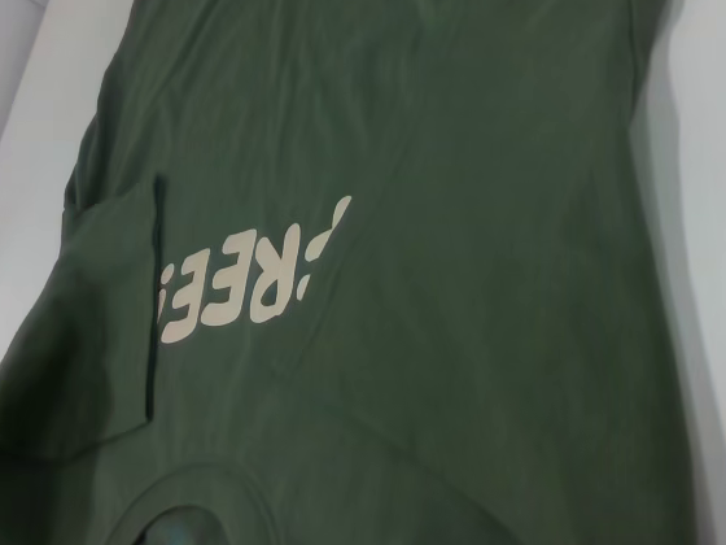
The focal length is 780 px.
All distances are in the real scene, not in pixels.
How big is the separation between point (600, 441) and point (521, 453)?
0.085 feet

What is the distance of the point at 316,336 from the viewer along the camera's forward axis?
345mm

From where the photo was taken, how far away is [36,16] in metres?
1.01

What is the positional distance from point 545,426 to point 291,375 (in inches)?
5.39

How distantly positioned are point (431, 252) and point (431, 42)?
0.347 ft

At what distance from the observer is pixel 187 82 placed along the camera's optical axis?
21.98 inches

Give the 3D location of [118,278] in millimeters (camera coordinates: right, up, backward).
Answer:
(-161, -4, -517)

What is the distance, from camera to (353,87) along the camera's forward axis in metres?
0.39

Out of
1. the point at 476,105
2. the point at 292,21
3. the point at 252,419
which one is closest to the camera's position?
the point at 476,105

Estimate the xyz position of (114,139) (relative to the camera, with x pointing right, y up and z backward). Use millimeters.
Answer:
(-196, 105, -622)

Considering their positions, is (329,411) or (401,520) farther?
(329,411)

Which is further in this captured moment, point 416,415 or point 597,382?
point 416,415

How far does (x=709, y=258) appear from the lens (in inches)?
9.28

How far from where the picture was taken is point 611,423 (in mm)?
234

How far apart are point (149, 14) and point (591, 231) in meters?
0.53

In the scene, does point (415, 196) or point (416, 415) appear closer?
point (416, 415)

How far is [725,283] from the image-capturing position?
230 millimetres

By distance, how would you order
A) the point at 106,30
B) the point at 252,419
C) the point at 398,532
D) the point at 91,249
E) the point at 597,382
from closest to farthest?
the point at 597,382 → the point at 398,532 → the point at 252,419 → the point at 91,249 → the point at 106,30

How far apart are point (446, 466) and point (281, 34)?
0.996ft

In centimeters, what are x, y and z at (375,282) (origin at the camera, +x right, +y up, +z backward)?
(0.5, -0.4, -32.8)

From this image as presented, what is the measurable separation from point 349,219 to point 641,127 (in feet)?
0.45

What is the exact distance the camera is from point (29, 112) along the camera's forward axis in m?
0.88

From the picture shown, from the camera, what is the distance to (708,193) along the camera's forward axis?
0.793ft
